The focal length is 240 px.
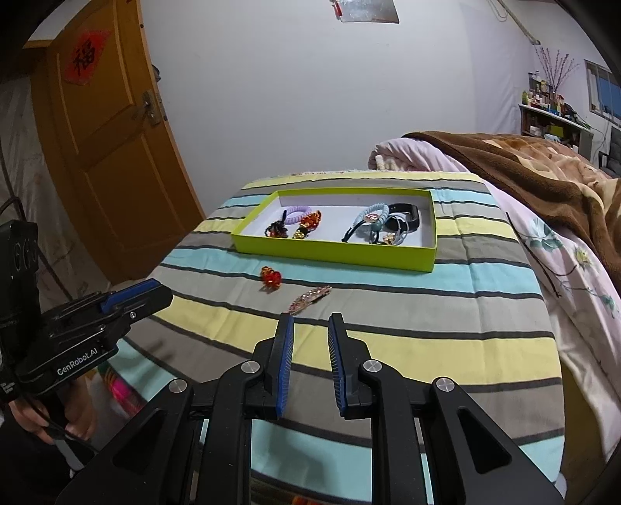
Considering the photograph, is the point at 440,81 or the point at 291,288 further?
the point at 440,81

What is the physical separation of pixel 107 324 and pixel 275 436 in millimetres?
145

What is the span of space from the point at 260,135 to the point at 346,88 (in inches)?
23.02

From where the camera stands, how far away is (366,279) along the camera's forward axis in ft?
0.858

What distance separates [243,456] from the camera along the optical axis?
44 mm

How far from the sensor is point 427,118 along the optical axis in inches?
49.49

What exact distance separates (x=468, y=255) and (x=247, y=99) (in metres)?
1.357

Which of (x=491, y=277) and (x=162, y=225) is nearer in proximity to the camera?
(x=491, y=277)

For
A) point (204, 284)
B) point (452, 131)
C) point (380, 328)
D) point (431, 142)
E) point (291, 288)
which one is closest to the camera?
point (380, 328)

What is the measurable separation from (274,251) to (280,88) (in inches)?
48.35

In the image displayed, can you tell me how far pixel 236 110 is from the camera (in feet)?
3.705

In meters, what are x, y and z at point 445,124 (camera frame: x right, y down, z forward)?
(0.976, -0.968, 1.287)

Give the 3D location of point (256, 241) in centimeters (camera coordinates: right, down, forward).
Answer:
(-7.2, -2.7, 32.4)

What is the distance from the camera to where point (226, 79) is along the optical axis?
1.002 m

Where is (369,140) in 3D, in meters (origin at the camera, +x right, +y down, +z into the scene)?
(0.384, -0.761, 1.337)

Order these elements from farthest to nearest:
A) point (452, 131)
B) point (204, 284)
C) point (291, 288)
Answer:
1. point (452, 131)
2. point (204, 284)
3. point (291, 288)

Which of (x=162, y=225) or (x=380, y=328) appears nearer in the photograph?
(x=380, y=328)

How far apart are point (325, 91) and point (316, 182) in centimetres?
101.1

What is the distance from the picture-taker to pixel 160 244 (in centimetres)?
121.0

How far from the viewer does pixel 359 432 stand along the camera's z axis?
0.460 feet

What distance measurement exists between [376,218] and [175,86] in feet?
4.789

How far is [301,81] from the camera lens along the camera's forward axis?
3.513 feet

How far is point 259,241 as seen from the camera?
1.053 feet
